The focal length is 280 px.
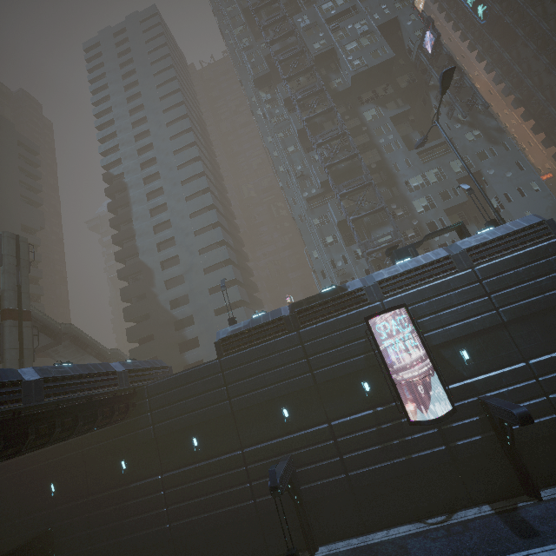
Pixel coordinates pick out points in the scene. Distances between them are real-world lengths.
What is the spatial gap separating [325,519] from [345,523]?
114cm

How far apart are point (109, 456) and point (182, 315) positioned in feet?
61.6

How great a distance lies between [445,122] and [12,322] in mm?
52601

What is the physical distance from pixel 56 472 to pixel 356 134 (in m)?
46.9

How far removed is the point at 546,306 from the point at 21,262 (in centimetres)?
4229

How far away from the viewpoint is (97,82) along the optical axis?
52500 millimetres

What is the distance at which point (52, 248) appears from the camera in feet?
235

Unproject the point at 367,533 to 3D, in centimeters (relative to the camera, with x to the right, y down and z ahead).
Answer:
(505, 1451, 1577)

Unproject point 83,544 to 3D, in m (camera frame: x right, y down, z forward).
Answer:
(-13.14, 18.02, 18.81)

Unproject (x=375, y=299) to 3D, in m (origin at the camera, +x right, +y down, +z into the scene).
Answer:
(6.62, 1.44, 18.84)

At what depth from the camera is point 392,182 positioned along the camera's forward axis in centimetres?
3519

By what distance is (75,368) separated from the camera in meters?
16.7

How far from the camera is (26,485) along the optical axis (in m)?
21.0

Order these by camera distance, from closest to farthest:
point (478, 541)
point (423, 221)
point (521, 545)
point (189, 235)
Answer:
point (521, 545) < point (478, 541) < point (423, 221) < point (189, 235)

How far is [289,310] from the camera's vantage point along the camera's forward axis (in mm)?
20500

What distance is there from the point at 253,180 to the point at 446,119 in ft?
170

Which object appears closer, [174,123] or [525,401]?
[525,401]

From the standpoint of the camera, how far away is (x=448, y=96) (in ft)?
112

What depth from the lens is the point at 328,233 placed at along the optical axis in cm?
3541

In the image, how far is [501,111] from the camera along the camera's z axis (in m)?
59.8

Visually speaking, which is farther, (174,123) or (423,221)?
(174,123)

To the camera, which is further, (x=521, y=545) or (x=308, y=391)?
(x=308, y=391)

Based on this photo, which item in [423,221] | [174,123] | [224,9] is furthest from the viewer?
[224,9]
